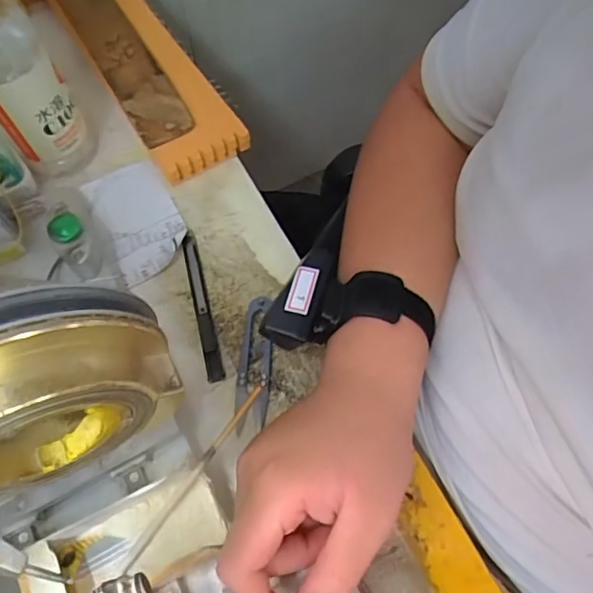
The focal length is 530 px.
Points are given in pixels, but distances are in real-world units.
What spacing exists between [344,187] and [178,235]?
230mm

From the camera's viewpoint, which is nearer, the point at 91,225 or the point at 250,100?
the point at 91,225

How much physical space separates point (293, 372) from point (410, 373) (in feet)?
0.301

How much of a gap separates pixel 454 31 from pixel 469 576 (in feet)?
1.185

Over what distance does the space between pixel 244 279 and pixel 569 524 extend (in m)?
0.271

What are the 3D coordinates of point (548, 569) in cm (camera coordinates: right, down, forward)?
(15.5, 16.8, 32.6)

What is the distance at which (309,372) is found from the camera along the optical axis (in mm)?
383

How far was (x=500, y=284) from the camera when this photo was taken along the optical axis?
1.003 feet

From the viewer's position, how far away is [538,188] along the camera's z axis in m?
0.280

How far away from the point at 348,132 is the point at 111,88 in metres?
0.610

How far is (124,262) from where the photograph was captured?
42.3 centimetres

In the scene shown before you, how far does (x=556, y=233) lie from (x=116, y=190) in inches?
13.38

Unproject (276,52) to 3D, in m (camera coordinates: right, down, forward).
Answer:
(-0.030, -0.359, 0.779)

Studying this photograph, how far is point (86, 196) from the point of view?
0.442 meters

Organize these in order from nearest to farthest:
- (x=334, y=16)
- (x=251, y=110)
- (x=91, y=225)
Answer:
(x=91, y=225) → (x=334, y=16) → (x=251, y=110)

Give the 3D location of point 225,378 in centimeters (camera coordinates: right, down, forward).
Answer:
(-5.1, 5.9, 38.1)

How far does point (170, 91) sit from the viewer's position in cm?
44.7

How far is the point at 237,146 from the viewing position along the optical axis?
0.451m

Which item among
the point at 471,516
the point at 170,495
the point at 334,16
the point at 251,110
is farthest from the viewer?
the point at 251,110

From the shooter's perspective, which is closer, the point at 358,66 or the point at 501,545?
the point at 501,545

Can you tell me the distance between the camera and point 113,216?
43.6 centimetres

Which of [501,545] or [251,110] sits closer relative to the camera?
[501,545]

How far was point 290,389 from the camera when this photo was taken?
377 millimetres
